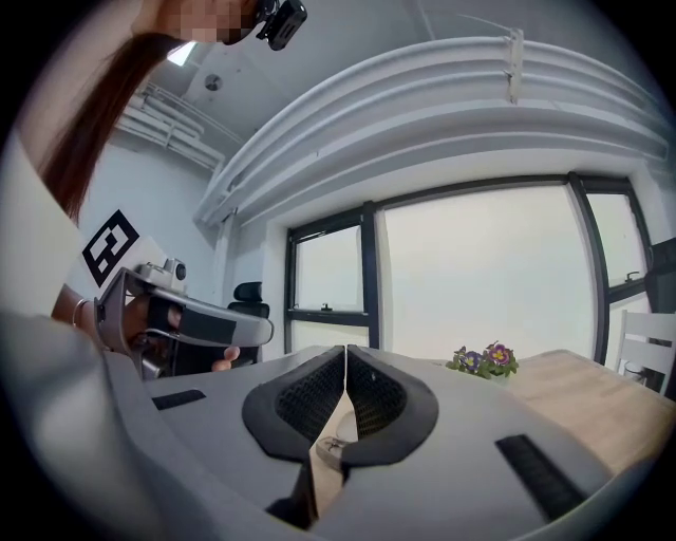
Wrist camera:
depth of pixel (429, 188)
992 mm
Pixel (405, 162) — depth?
822 mm
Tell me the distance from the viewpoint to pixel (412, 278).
1051 mm
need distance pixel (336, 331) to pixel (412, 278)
724 mm
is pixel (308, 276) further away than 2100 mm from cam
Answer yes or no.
no
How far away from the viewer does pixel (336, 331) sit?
1251 mm
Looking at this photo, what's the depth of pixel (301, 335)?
1434 mm
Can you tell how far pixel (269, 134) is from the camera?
730 mm
